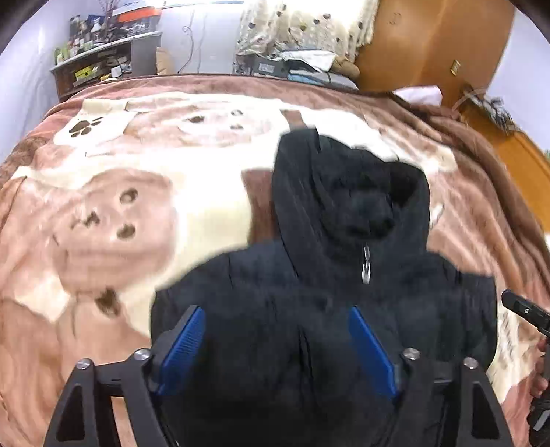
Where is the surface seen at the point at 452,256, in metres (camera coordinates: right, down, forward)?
(0.379, 0.060, 0.371)

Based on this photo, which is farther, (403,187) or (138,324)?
(403,187)

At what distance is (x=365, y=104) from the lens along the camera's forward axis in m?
0.835

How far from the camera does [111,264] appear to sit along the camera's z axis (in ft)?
0.811

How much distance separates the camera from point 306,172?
0.985 ft

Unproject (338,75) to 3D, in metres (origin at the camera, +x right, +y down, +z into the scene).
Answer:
(0.413, -1.003, 1.238)

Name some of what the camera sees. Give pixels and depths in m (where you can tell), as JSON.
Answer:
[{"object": "wooden wardrobe", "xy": [439, 37]}, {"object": "cluttered shelf", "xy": [104, 63]}, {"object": "black puffer jacket", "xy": [340, 306], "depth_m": 0.232}]

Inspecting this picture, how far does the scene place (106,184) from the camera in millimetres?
334

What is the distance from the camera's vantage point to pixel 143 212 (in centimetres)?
31.3

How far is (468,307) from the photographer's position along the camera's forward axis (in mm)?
246

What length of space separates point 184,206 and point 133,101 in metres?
0.548

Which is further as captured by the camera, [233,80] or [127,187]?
[233,80]

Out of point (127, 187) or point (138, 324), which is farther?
point (127, 187)

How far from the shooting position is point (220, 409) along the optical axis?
0.139 m

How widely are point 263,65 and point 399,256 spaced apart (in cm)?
142.6

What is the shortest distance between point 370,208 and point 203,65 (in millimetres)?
1695

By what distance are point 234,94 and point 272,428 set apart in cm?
82.3

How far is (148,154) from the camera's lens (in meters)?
0.404
